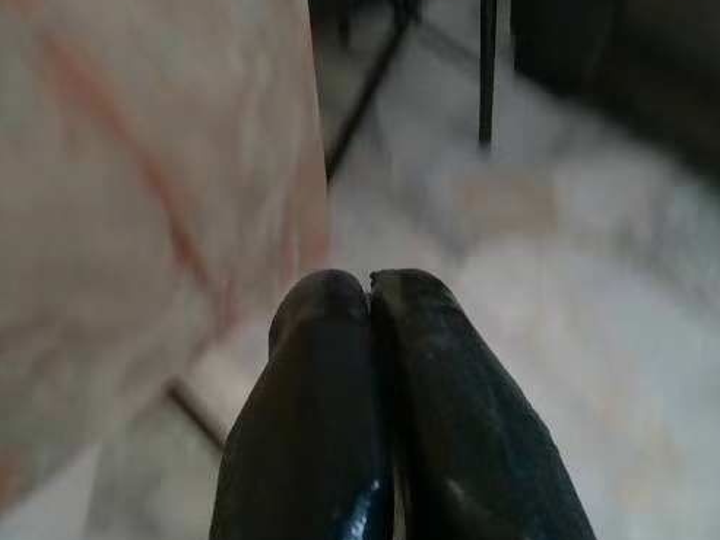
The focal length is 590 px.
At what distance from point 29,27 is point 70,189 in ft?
0.327

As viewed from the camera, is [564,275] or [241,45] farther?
[564,275]

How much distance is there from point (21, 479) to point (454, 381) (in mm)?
529

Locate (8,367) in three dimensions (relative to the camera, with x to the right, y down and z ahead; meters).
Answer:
(-0.239, 0.066, 0.393)

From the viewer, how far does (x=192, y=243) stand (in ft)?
1.480

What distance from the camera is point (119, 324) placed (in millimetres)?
447

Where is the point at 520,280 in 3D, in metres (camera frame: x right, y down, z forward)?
(0.241, 0.016, 0.892)

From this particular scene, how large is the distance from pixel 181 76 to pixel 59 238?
12.6 cm

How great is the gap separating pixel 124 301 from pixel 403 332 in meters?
0.407

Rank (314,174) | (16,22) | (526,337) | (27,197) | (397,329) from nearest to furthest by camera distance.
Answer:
1. (397,329)
2. (16,22)
3. (27,197)
4. (314,174)
5. (526,337)

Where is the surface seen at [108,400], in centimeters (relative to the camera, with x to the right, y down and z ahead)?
(-21.4, 11.1, 49.7)

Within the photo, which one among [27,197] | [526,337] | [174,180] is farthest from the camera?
[526,337]

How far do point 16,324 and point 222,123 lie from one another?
18.9 cm

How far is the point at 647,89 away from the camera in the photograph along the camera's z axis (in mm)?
934

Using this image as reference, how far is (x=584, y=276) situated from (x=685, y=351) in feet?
0.557

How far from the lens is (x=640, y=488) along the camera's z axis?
756 millimetres

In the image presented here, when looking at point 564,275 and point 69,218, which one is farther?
point 564,275

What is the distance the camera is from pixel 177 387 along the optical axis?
24.78 inches

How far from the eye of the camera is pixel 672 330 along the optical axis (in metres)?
0.860

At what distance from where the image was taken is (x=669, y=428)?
0.799 metres

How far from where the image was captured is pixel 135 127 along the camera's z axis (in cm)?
34.8

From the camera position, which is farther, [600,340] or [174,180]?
[600,340]

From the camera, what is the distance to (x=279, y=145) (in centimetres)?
45.7
